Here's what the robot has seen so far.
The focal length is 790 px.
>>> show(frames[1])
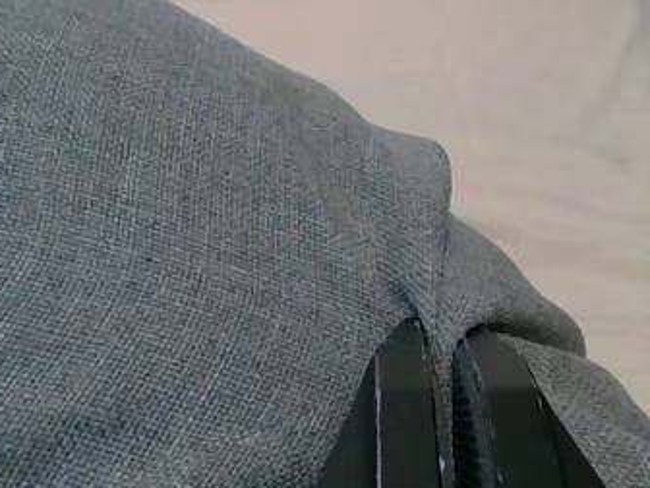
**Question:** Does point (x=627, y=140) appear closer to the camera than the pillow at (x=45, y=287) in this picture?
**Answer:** no

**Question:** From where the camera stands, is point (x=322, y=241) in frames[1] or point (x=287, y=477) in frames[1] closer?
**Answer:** point (x=287, y=477) in frames[1]

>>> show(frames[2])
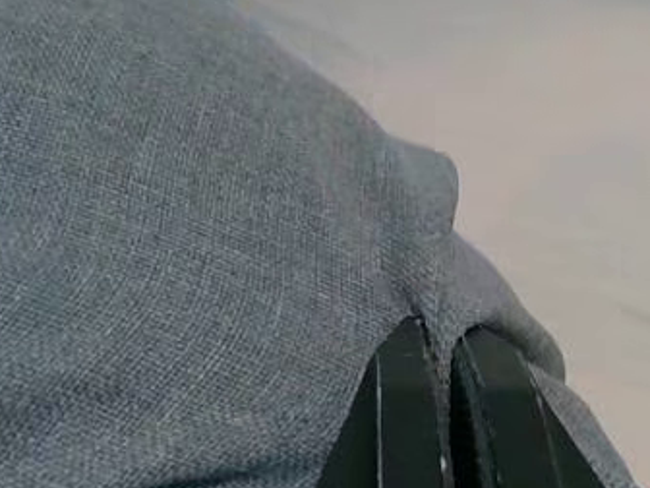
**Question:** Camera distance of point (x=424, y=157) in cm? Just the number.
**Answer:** 14.2

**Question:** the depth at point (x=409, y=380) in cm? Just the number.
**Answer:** 9.0

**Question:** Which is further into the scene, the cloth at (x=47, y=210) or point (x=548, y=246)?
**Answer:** point (x=548, y=246)

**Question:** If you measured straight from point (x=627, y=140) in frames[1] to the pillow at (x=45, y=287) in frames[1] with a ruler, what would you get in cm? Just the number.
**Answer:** 56.8

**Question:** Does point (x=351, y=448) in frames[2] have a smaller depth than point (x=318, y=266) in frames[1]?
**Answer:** yes

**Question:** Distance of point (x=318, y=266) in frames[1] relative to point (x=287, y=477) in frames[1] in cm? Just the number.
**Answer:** 3.2

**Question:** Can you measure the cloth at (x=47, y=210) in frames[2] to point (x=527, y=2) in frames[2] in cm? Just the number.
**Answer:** 84.1

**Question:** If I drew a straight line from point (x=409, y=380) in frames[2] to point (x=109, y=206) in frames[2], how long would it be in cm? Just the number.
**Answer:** 4.9

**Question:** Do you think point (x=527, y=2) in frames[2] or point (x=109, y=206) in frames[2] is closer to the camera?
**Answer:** point (x=109, y=206) in frames[2]

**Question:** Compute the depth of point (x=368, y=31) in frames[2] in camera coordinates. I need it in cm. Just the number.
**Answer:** 84.1

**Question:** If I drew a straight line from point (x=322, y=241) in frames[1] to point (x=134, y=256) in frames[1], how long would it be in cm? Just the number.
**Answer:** 2.8

